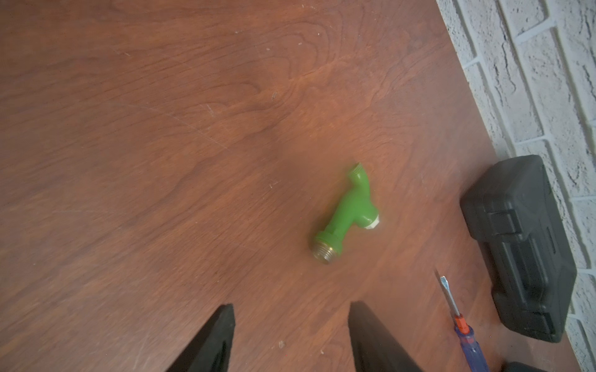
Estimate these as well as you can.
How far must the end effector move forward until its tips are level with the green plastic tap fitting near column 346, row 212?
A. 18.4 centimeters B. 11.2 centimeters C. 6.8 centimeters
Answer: B
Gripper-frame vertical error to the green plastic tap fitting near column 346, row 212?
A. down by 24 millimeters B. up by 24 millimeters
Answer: A
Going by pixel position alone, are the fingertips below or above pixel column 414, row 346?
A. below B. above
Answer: B
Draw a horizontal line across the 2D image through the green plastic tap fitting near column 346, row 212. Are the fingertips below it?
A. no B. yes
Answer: B
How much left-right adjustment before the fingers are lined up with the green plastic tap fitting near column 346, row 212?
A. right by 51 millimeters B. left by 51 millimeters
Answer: A
